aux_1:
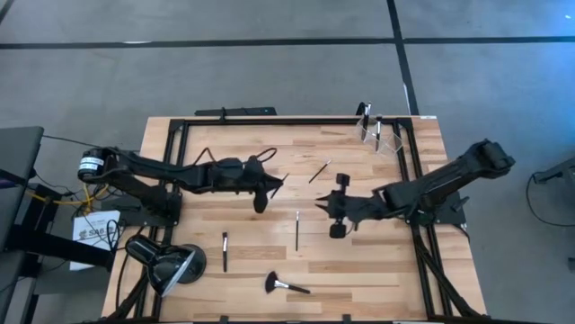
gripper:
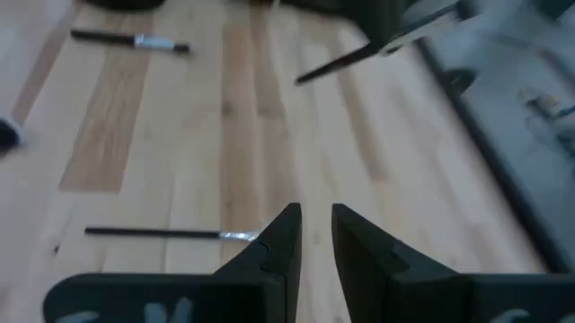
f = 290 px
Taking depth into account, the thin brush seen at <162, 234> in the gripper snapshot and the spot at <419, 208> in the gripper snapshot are 29 centimeters apart.
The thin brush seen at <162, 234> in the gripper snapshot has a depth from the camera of 25 centimeters.
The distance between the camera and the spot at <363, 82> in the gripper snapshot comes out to 47 centimeters.
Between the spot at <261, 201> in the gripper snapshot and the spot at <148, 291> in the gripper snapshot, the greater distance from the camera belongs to the spot at <261, 201> in the gripper snapshot.
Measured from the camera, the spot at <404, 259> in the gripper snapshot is 6 centimeters away.
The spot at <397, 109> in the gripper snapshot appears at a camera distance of 46 centimeters.
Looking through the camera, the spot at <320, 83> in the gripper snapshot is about 44 centimeters away.
